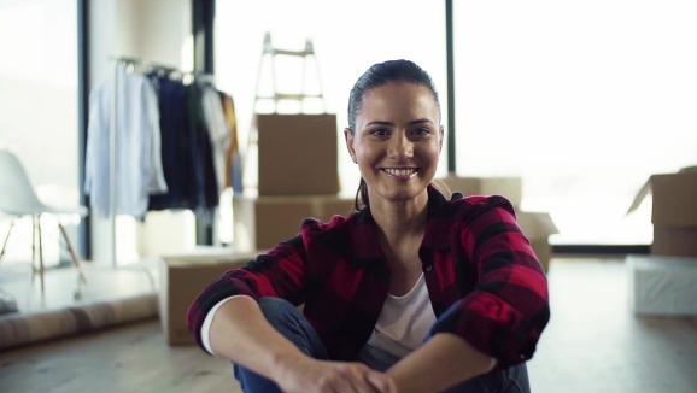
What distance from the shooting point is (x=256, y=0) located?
207 inches

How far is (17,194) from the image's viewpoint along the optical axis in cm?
324

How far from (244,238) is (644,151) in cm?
293

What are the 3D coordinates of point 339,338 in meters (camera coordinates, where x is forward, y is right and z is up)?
(1.18, -0.02, -0.25)

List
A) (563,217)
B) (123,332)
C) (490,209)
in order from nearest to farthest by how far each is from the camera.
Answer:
1. (490,209)
2. (123,332)
3. (563,217)

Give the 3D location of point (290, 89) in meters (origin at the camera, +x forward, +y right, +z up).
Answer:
(5.01, -0.43, 0.79)

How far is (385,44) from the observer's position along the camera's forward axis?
194 inches

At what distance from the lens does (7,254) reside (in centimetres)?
391

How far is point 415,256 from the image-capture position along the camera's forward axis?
3.95 feet

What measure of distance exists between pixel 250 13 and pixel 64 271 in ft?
7.78

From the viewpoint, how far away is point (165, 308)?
8.11 ft

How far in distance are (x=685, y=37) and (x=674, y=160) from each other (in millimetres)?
812

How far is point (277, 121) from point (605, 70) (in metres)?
2.67

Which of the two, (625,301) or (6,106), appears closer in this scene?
(625,301)

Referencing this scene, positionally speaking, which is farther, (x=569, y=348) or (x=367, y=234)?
(x=569, y=348)

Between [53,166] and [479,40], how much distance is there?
307cm

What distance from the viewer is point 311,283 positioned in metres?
1.20

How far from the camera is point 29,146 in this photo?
170 inches

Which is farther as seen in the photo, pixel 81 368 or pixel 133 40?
pixel 133 40

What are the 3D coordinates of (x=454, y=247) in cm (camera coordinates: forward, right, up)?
(111, 17, -8)

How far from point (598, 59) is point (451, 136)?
112 centimetres

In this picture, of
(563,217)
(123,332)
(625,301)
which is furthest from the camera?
(563,217)

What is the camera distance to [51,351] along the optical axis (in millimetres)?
2342
